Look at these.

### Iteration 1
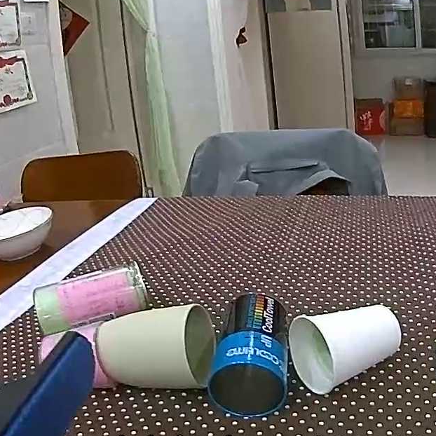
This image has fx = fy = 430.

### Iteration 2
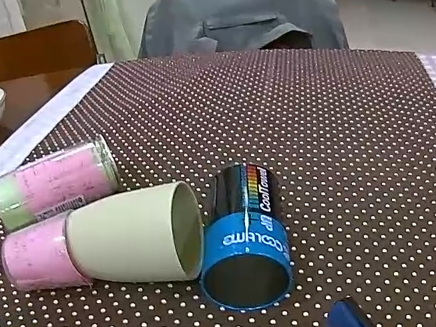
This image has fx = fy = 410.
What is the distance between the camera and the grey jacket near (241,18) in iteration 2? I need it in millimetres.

Roughly 918 mm.

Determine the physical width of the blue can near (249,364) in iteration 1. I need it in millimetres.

Something like 62 mm.

